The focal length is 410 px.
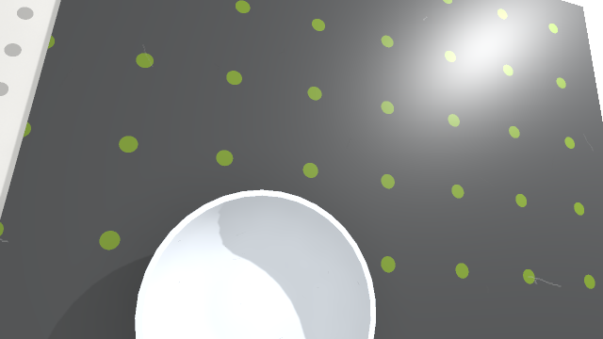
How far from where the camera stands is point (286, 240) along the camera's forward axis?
225 mm

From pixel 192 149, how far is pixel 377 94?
12.7 centimetres

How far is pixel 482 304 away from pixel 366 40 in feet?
0.620

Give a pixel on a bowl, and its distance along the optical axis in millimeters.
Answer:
(257,274), 218 millimeters

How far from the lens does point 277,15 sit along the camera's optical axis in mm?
270

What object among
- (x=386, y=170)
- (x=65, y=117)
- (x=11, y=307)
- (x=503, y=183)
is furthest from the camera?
(x=503, y=183)

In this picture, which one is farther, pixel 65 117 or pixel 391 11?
pixel 391 11

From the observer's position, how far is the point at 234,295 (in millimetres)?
212

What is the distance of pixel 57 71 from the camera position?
221 mm

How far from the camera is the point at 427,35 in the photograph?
0.303m

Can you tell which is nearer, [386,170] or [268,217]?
[268,217]

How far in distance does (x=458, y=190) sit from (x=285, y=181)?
0.391ft

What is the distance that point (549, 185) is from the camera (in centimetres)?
29.8

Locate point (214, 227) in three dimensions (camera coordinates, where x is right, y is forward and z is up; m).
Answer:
(-0.044, 0.209, -0.030)

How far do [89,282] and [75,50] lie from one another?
126mm

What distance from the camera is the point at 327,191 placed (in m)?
0.247

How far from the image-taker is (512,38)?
12.90 inches

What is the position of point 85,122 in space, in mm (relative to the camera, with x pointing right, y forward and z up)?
(-115, 218, 25)
